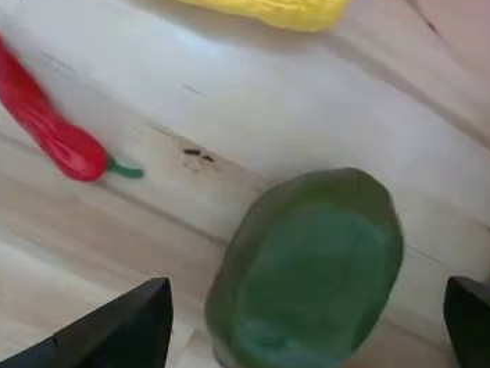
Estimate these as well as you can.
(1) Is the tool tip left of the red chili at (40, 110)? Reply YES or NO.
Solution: NO.
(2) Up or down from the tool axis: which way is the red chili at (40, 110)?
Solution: Up.
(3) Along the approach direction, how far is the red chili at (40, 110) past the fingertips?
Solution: 1.8 inches.
